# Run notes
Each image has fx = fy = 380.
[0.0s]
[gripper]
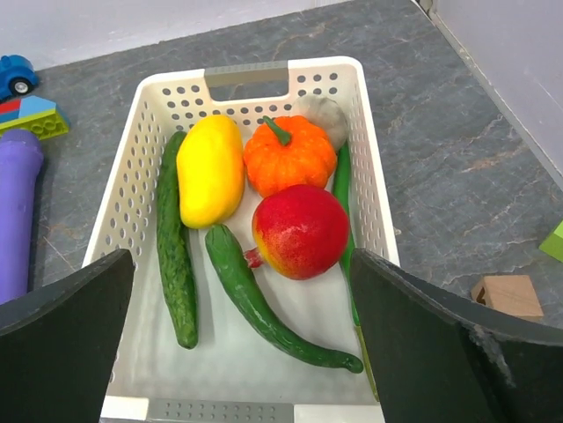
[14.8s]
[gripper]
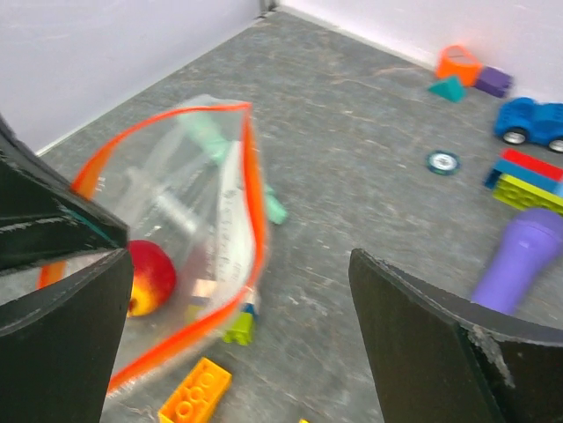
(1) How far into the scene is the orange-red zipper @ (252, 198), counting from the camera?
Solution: 227 mm
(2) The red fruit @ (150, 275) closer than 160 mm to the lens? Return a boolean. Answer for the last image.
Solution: false
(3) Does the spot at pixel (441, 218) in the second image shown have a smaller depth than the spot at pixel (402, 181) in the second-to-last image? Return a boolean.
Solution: false
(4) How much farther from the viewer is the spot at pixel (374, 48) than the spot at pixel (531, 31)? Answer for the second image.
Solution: 141 mm
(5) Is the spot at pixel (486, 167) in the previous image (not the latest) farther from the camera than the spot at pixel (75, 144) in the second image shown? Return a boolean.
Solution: false
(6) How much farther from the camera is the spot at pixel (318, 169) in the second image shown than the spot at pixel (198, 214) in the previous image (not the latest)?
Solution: 184 mm
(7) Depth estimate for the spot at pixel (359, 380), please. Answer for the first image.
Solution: 278 mm
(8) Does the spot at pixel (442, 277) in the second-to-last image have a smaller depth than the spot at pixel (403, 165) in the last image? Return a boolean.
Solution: true
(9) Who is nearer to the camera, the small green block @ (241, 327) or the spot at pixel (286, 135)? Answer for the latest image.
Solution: the small green block @ (241, 327)
